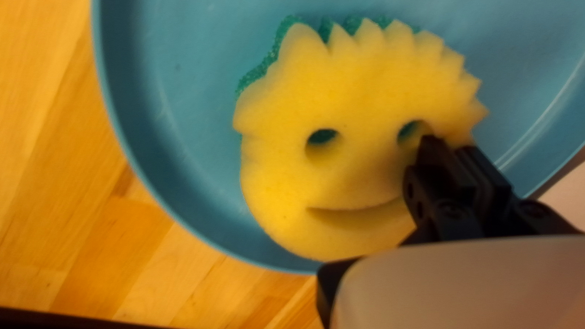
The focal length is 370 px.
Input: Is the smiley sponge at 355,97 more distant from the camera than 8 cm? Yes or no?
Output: Yes.
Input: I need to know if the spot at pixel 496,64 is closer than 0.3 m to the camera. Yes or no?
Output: Yes.
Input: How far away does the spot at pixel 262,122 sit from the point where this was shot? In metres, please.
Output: 0.130 m.
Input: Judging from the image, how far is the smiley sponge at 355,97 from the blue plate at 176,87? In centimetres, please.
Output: 7.3 cm.
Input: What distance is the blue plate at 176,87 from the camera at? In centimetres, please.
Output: 15.3 cm.
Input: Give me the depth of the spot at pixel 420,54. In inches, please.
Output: 5.1 in.
